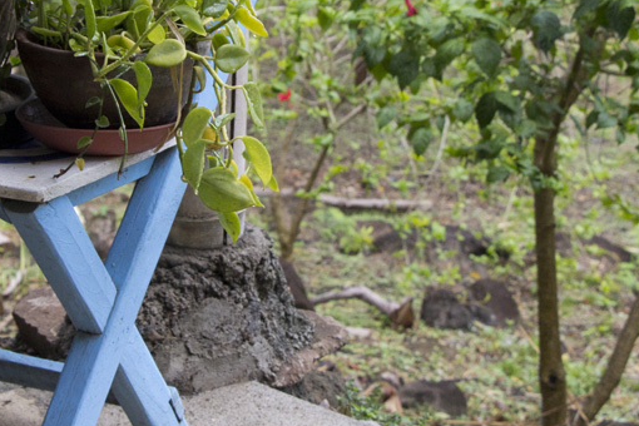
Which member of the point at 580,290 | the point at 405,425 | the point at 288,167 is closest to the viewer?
the point at 405,425

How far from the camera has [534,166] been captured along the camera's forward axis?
3.07 meters

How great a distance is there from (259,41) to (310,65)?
111 cm

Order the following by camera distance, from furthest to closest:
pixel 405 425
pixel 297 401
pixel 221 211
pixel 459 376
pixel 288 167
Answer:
1. pixel 288 167
2. pixel 459 376
3. pixel 405 425
4. pixel 297 401
5. pixel 221 211

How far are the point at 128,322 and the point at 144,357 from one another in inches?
5.4

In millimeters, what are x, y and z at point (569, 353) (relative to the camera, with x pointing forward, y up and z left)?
(4958, -729, -1294)

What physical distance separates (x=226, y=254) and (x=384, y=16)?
1.03 metres

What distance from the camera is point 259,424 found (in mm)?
2249

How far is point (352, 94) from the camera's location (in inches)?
148

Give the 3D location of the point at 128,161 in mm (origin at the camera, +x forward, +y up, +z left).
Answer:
(1684, 97, 359)

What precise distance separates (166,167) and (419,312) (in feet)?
11.9

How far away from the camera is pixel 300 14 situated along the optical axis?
3.76m

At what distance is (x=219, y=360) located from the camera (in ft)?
7.98

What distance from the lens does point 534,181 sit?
3059 millimetres

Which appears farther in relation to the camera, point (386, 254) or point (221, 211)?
point (386, 254)

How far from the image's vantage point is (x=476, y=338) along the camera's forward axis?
16.5 feet

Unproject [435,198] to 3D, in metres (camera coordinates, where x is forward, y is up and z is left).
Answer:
(6.68, 0.11, -0.83)

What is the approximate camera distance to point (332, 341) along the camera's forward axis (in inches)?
108

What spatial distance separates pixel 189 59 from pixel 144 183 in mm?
280

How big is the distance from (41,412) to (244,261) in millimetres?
669

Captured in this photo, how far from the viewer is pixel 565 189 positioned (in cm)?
322

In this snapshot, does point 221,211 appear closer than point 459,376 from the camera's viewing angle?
Yes

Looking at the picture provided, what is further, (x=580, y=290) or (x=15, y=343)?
(x=580, y=290)
